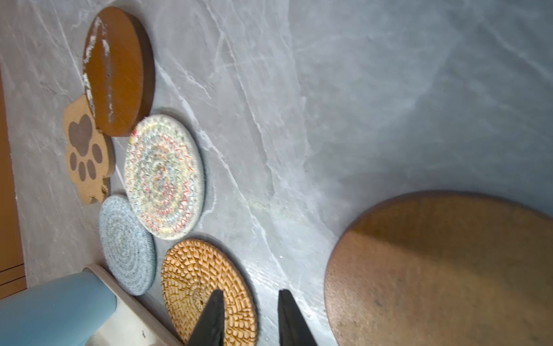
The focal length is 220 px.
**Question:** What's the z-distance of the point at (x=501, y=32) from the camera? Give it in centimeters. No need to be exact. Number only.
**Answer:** 9

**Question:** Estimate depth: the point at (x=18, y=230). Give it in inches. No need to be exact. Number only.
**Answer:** 19

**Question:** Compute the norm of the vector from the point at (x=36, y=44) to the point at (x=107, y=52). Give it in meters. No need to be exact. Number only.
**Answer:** 0.23

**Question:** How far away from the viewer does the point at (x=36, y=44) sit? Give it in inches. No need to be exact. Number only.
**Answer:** 12

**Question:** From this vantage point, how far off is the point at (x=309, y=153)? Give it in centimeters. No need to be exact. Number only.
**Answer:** 13

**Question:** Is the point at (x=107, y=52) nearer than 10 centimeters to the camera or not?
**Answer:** No.

